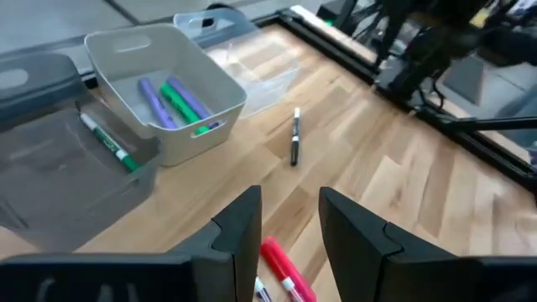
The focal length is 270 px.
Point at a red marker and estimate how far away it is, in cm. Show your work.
Position in the image: (281, 268)
Edges: (277, 279), (295, 266)
Size in pixels = √((295 − 277)² + (279 − 266)²) = 22 px
Physical size ≈ 2.5 cm
Distance from the camera = focal length × physical size / size in pixels = 270 × 2.5 / 22 = 30.7 cm
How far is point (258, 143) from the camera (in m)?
0.43
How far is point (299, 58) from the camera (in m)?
0.65
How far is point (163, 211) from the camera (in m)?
0.32
